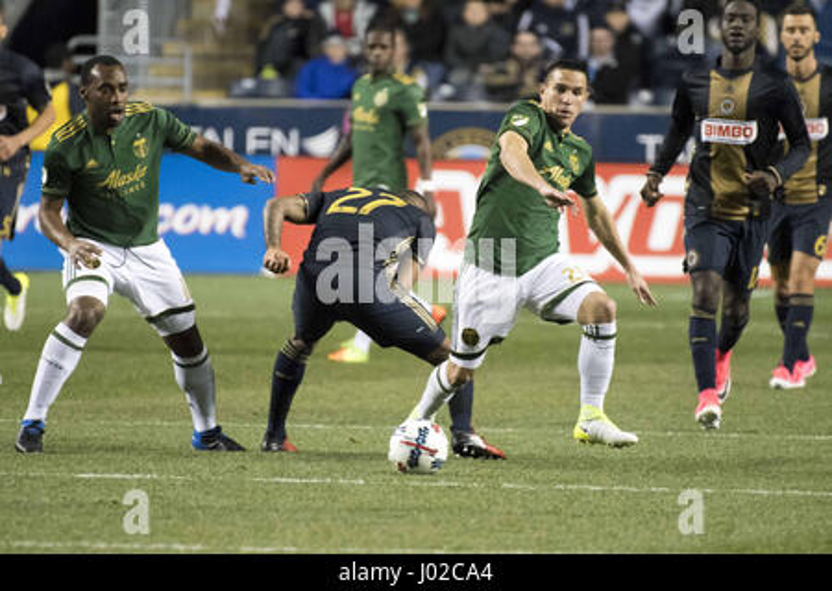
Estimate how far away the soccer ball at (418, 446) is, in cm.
1538.3
